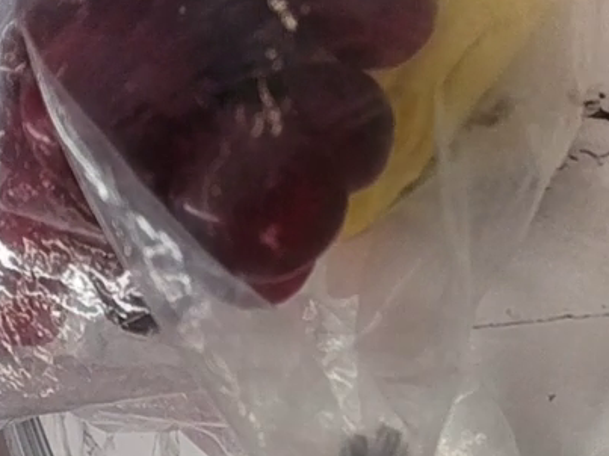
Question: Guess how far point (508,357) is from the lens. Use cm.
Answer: 10.4cm

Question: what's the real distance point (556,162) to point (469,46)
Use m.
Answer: 0.034m

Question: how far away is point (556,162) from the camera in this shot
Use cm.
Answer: 10.2cm

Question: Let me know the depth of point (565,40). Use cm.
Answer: 10.4cm

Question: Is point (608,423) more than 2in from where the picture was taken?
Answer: yes

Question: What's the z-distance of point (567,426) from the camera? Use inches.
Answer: 3.6in

